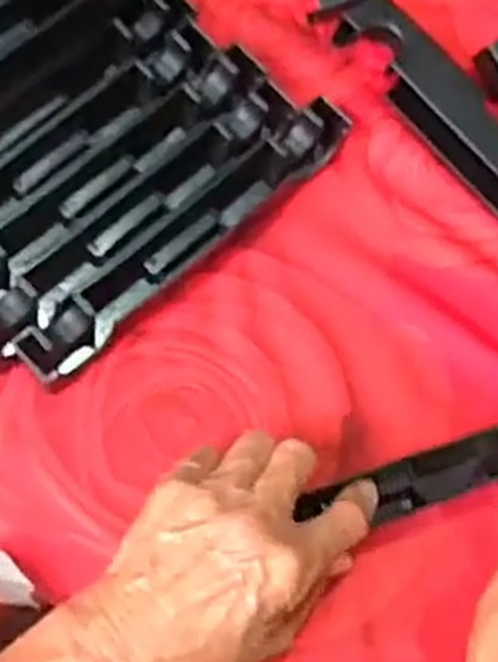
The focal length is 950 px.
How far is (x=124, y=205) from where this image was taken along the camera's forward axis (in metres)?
0.460

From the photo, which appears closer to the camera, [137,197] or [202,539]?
[202,539]

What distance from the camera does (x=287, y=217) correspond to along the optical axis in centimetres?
48.1

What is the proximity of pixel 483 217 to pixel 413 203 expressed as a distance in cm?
3.5

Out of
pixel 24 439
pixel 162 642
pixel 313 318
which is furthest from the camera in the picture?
pixel 313 318

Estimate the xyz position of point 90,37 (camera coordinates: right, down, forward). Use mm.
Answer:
(-80, -147, 474)

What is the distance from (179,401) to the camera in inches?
17.31

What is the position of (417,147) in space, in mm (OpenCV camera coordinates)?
(85, -94, 500)

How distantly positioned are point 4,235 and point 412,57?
0.229 metres

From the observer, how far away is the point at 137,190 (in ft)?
1.522

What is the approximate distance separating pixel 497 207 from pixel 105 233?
0.653 ft

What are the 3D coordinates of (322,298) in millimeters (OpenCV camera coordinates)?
(35, -16, 474)

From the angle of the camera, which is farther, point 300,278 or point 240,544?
point 300,278

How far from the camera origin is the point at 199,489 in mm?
372

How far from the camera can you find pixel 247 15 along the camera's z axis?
0.510 meters

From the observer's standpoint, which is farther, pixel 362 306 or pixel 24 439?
pixel 362 306

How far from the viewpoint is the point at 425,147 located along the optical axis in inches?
19.74

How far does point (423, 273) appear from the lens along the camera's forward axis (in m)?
0.486

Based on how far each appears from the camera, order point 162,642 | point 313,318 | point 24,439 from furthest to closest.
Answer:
1. point 313,318
2. point 24,439
3. point 162,642

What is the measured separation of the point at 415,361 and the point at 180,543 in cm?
16.5

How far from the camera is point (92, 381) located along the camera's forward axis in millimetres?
437

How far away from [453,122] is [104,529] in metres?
0.268

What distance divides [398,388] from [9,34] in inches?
9.74
